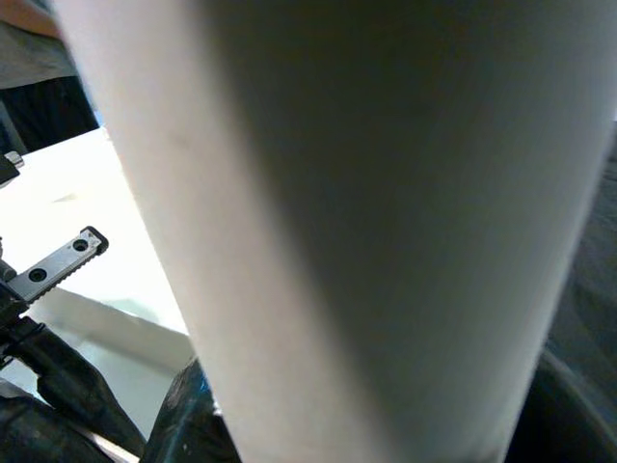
distance from camera to pixel (262, 43) in inches? Number only.
Answer:
1.4
distance from camera to pixel (499, 197) in inches? Number only.
Answer:
1.7
distance from camera to pixel (414, 314) in inches? Number only.
Answer:
1.9
distance from camera to pixel (356, 229) in inches? Number only.
Answer:
1.7
